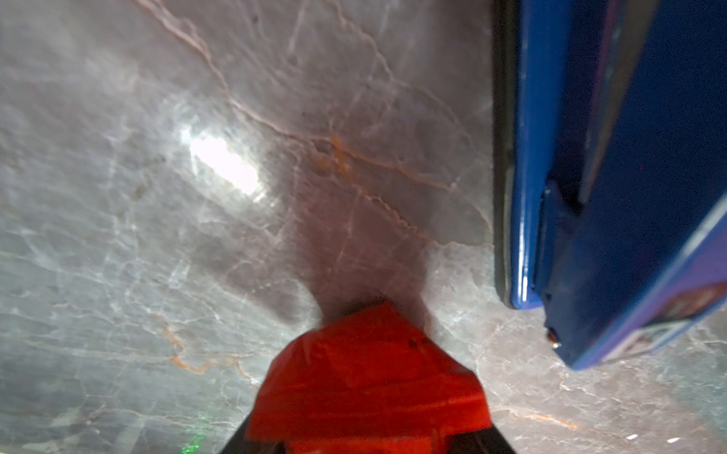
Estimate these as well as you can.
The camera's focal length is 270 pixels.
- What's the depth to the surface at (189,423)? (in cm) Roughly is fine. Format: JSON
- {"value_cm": 13}
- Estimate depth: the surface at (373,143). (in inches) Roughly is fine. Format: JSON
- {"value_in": 3}
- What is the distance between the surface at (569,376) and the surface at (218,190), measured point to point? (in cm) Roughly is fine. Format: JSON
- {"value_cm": 19}
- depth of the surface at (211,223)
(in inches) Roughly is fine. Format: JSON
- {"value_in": 3}
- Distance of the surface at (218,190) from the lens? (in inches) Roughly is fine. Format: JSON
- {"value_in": 3}
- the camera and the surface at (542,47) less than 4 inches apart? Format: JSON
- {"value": true}
